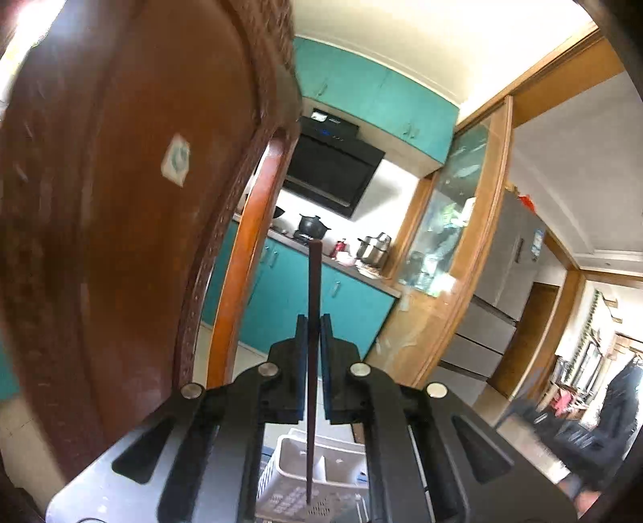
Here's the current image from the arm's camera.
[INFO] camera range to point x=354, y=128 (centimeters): 162.7
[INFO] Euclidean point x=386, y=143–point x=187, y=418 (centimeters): 197.7
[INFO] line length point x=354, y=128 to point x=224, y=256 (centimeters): 128.8
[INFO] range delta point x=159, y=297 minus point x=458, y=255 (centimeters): -90.6
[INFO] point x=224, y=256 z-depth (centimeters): 149.0
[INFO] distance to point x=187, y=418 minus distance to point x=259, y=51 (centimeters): -9.3
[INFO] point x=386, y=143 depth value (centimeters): 168.6
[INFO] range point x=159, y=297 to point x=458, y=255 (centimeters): 122.5
